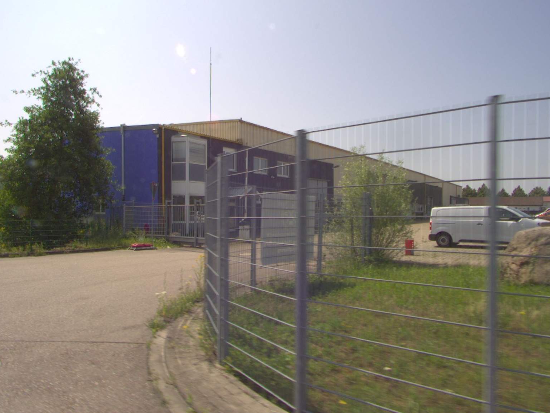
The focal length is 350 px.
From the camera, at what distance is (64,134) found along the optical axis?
1762 centimetres

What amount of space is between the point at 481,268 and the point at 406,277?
2.38 m

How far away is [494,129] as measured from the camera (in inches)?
80.0

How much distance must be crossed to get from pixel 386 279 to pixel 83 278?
740 centimetres

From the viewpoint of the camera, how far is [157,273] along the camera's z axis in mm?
9111

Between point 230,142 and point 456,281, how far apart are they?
19.7 metres

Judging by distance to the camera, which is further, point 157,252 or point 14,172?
point 14,172

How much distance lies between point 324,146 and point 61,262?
30.4 m

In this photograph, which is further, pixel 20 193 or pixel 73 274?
pixel 20 193

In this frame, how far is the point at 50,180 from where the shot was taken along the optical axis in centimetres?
1799

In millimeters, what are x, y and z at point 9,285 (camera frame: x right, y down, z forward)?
(-5775, 1653, 7179)

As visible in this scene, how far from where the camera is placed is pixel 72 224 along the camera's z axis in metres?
19.3

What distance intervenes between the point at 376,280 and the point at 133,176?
18235mm

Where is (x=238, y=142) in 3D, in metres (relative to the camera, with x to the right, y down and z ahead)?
(-2.73, -4.59, 26.24)

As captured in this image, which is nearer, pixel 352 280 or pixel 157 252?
pixel 352 280

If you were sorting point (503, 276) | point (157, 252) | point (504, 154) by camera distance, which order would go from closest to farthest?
point (504, 154) < point (503, 276) < point (157, 252)

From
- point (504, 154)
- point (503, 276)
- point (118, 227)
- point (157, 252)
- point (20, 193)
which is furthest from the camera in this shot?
point (118, 227)

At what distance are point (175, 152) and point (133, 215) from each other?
4556 millimetres

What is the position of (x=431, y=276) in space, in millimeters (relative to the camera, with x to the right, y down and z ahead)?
(4030, 1735, 9376)

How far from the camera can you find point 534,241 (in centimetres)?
779

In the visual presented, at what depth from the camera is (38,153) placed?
57.2 ft

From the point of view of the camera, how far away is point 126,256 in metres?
12.9

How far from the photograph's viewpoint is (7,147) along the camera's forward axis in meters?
17.4
